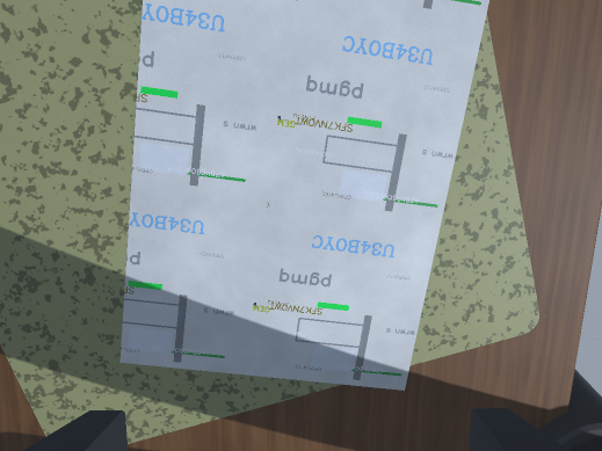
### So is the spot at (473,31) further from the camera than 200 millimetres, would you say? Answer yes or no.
Yes.

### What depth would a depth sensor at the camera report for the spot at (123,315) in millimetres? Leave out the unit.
376

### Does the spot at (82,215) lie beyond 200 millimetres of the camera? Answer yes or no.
Yes.

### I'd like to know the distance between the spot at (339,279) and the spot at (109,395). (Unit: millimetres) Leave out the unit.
189

